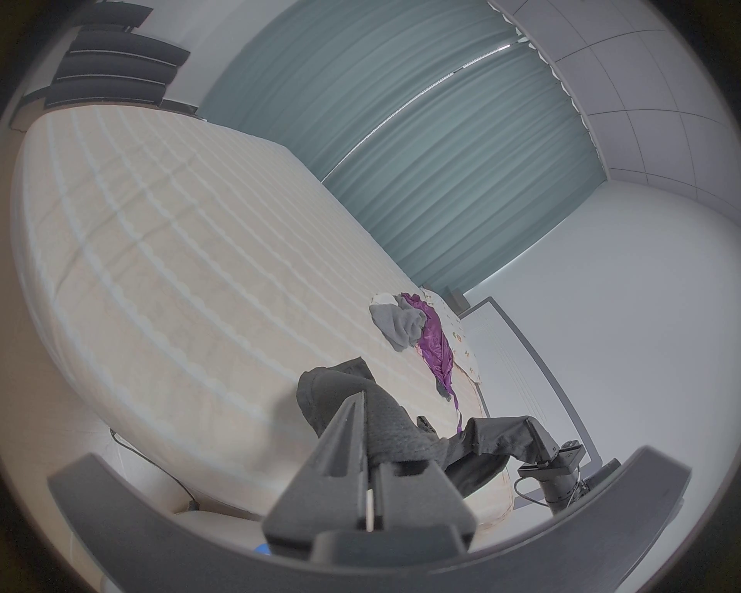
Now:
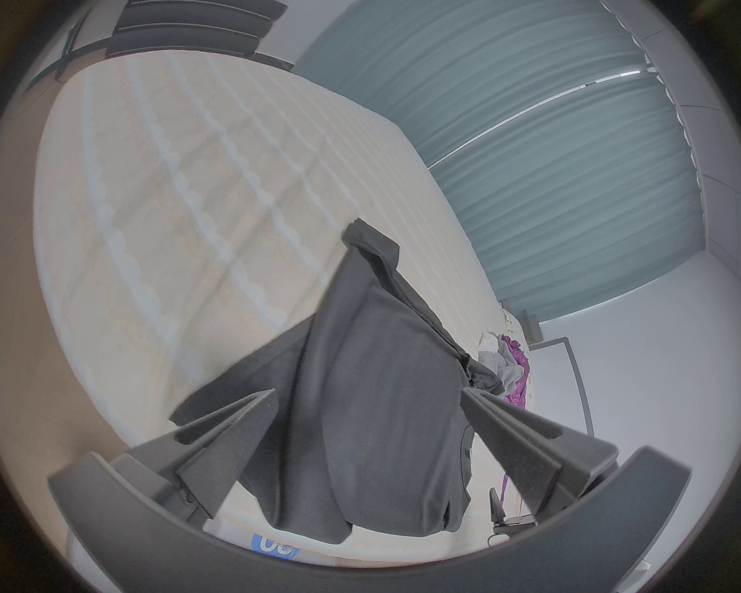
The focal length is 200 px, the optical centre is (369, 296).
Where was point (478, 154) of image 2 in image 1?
[366, 157]
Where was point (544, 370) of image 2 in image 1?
[478, 330]
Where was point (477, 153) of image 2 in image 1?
[365, 156]
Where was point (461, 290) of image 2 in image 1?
[343, 258]
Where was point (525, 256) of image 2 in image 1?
[429, 237]
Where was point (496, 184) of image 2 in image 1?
[387, 179]
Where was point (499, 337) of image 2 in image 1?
[397, 295]
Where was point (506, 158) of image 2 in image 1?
[391, 155]
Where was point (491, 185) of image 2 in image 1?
[383, 181]
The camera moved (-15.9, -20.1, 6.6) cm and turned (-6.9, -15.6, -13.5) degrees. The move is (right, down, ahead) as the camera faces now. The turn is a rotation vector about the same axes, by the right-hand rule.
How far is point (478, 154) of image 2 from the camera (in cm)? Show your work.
In image 1: (366, 157)
Lens distortion: too large to triangulate
Depth by eye ~ 112.0 cm
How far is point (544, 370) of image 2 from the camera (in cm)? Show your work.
In image 1: (478, 330)
Lens distortion: too large to triangulate
Depth by eye ~ 113.9 cm
